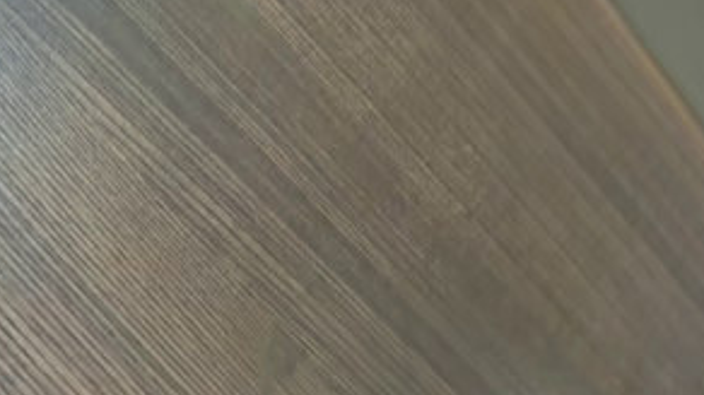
Which is closer: point 625,119, point 56,227? -> Point 56,227 is closest.
What's farther from the viewpoint: point 162,155 or point 693,92? -> Point 693,92 is further.
how far away is point 345,304 from the camera in this shot -> Looks like 31.7 cm.
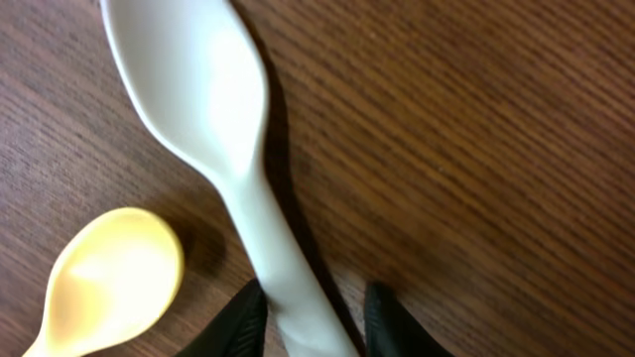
What's farther from the viewpoint: point 226,329 or point 75,187? -> Point 75,187 is further.
how far away is point 459,121 from the camera in this shot -> Looks like 8.8 cm.
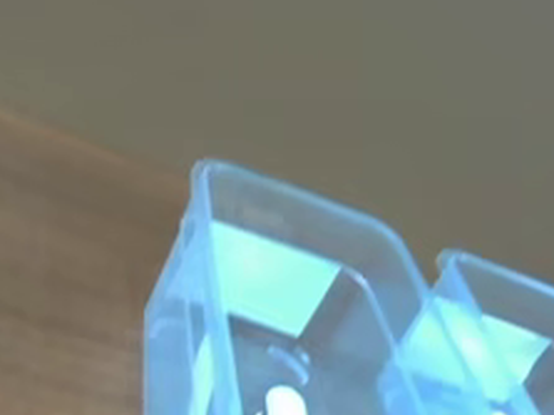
What's farther from the viewpoint: point 535,41 or point 147,264? -> Point 535,41 is further.
how far away is point 207,120 from the camera in this shot -> Looks like 63.5 cm.
